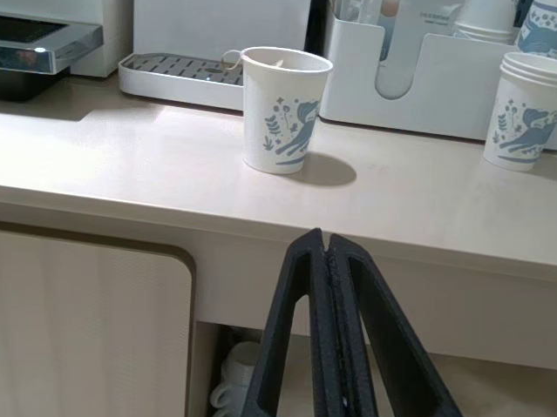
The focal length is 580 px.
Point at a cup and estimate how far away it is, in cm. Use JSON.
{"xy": [541, 80], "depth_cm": 51.7}
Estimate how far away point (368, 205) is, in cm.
45.7
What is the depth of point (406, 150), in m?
0.576
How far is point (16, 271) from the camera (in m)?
0.439
